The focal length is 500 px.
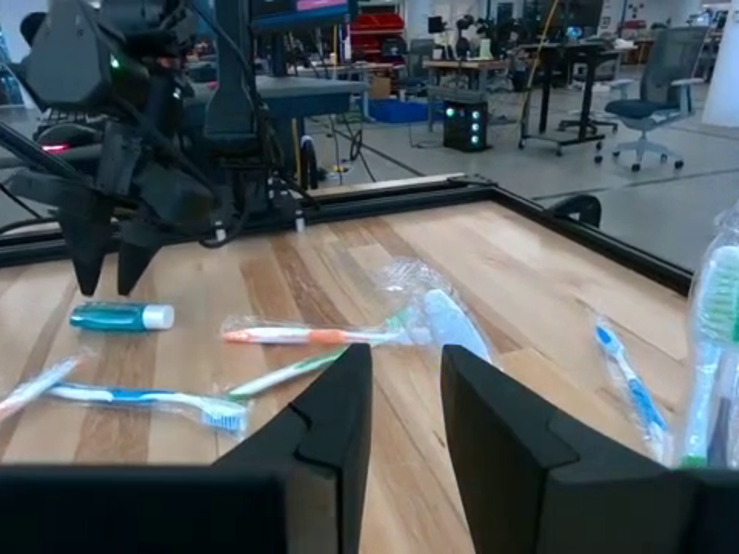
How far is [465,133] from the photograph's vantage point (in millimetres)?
5008

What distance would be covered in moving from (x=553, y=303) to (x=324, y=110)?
2.775ft

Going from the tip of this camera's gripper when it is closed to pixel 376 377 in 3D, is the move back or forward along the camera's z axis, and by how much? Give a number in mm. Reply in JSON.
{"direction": "forward", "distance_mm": 274}

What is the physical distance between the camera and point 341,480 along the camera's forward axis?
6.0cm

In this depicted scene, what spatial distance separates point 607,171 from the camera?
13.552 ft

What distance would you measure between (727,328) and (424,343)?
0.286 m

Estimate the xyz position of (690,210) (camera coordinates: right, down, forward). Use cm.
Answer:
(205.5, -43.0, 322.5)

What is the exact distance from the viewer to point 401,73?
19.300 feet

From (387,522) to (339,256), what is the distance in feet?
1.224

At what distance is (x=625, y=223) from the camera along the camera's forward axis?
304.2 cm

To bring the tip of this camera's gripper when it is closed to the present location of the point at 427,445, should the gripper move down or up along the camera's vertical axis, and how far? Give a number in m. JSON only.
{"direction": "down", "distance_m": 0.088}

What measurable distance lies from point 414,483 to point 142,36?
39.0 cm

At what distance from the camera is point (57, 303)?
19.89 inches

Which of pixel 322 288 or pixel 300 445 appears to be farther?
pixel 322 288

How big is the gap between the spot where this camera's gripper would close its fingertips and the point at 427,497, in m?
0.203

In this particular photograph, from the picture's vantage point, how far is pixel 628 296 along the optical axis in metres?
0.495

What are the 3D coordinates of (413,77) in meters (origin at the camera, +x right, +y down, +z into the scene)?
(0.509, -2.331, 5.848)

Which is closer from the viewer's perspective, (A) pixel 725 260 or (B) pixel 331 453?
(B) pixel 331 453

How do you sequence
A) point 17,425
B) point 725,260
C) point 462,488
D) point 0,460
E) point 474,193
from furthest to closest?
point 474,193 → point 17,425 → point 0,460 → point 725,260 → point 462,488

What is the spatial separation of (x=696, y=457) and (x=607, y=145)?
5.340m

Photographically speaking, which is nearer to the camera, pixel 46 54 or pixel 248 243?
pixel 46 54

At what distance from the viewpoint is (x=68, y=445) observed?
0.322 metres

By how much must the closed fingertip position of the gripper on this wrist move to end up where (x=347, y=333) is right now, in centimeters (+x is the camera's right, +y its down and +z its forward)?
(-2.8, 2.9, 32.2)

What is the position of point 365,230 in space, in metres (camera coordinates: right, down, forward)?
(-0.006, -0.064, 0.684)

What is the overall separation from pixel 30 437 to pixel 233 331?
0.560 feet

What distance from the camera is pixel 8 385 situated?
0.382 meters

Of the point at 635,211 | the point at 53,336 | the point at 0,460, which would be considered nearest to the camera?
the point at 0,460
